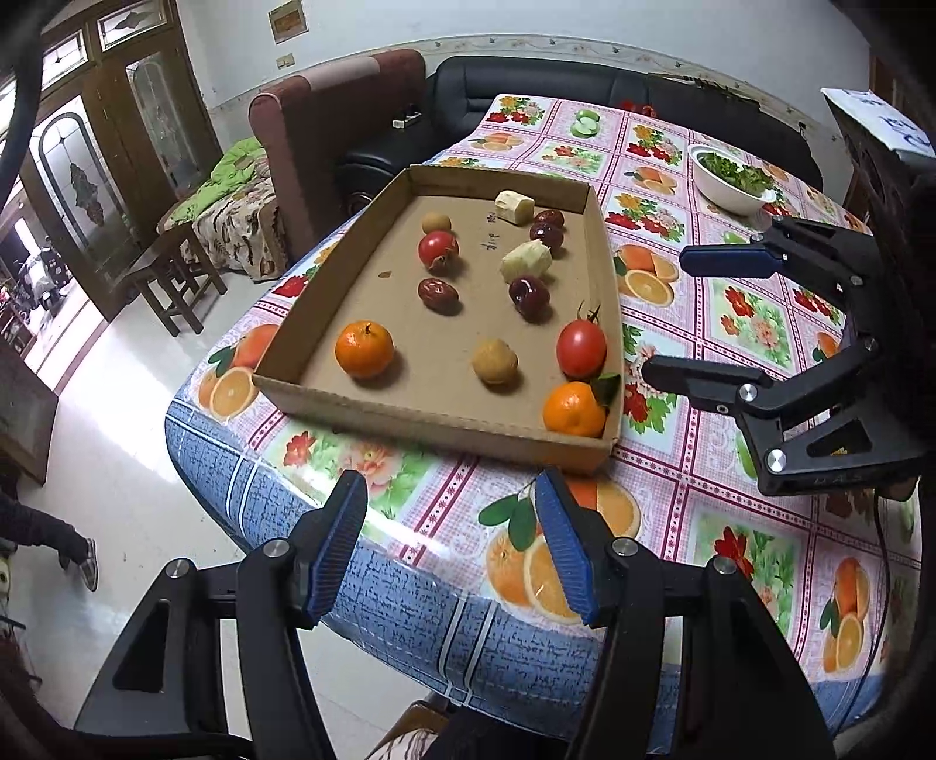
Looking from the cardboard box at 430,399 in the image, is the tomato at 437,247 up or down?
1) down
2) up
2

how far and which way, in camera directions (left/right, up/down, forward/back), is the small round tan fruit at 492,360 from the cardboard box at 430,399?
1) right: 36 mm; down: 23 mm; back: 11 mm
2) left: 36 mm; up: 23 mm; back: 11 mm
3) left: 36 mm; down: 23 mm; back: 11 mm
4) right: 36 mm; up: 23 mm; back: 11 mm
4

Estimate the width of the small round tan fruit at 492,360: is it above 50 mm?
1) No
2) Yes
1

